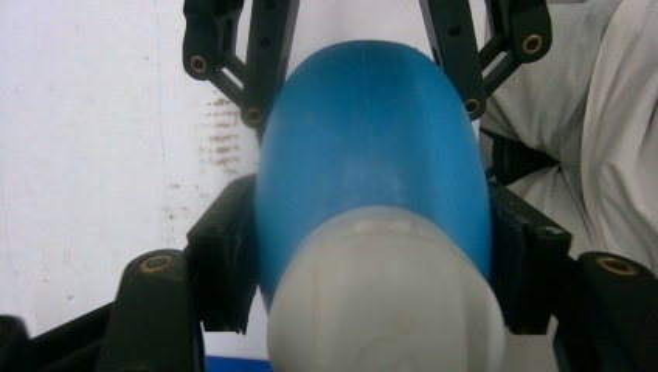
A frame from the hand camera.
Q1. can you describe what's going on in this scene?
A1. a black gripper is holding a blue, rounded, bottle-like object with a white cap-like end facing the camera. behind it is a pale surface with some dark scuff marks, and there's light-coloured, wrinkled fabric on the right.

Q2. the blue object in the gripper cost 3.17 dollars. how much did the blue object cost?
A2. 3.17 dollars

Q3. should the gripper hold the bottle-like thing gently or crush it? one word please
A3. gently

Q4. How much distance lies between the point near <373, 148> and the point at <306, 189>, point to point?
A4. roughly 1.7 centimeters

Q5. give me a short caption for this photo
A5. a black gripper holds a blue object with a rounded white end.

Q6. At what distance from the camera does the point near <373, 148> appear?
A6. roughly 7.4 centimeters

